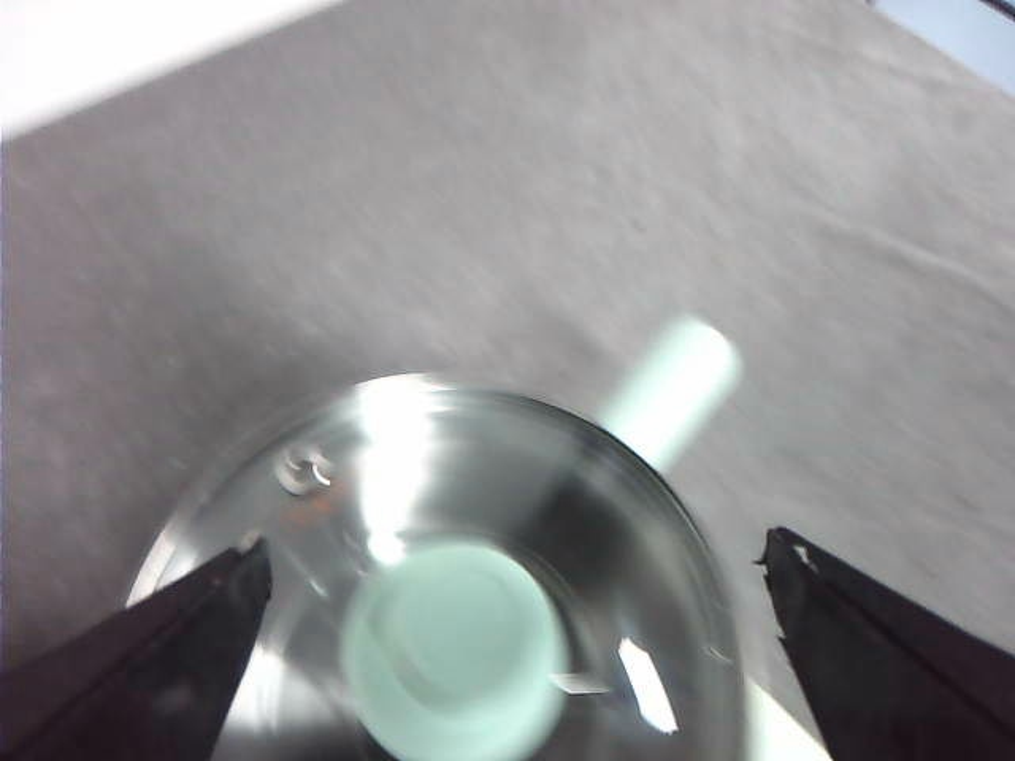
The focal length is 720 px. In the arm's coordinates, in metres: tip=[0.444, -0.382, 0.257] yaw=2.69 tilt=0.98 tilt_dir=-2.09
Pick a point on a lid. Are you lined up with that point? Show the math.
Lid: pixel (462, 588)
Spot straight below the gripper: (506, 630)
Error right in the image ≈ -0.010 m
Error up in the image ≈ 0.009 m
Image right, in the arm's axes = (cos(yaw), sin(yaw)) = (cos(2.69), sin(2.69)) = (-0.900, 0.436)
Image up, in the arm's axes = (-sin(yaw), cos(yaw)) = (-0.436, -0.900)
Move = error right × image right + error up × image up = -0.010 × (-0.900, 0.436) + 0.009 × (-0.436, -0.900) = (0.005, -0.012) m
New position = tip + move = (0.444, -0.382) + (0.005, -0.012) = (0.449, -0.394) m
Distance to move = √(0.005² + (-0.012)²) = 0.013 m
Lined up (within 0.02 m)? 0.013 < 0.02, so yes
